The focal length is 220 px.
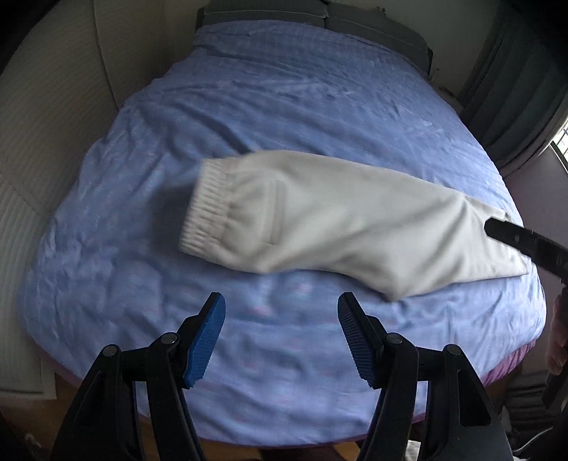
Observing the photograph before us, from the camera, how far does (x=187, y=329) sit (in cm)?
7.9

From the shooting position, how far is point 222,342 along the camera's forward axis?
269mm

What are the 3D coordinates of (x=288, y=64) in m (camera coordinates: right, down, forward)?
(0.030, -0.702, 0.658)

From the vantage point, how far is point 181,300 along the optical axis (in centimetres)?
28.5

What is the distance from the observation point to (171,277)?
0.30 m

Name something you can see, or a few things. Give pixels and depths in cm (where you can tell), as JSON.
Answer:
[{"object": "ribbed waistband", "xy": [204, 209], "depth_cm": 29.3}, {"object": "cream padded wall", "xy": [53, 124]}, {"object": "blue bedspread", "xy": [269, 106], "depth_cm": 47.9}, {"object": "dark curtain", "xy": [514, 88]}]

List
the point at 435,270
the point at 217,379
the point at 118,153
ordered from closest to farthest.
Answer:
the point at 217,379
the point at 435,270
the point at 118,153

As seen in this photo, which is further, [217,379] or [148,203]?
[148,203]

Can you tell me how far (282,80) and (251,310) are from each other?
0.68m

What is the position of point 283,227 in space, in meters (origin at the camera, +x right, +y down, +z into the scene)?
(0.003, -0.019, 0.315)

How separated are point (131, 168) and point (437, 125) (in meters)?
1.03

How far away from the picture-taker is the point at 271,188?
33.0 centimetres

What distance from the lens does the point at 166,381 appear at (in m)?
0.05

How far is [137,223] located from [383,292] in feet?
1.41

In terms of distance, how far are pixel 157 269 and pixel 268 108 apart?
449 mm

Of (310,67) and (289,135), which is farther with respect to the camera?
(310,67)

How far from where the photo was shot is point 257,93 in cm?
50.7

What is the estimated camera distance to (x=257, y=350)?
0.27 metres
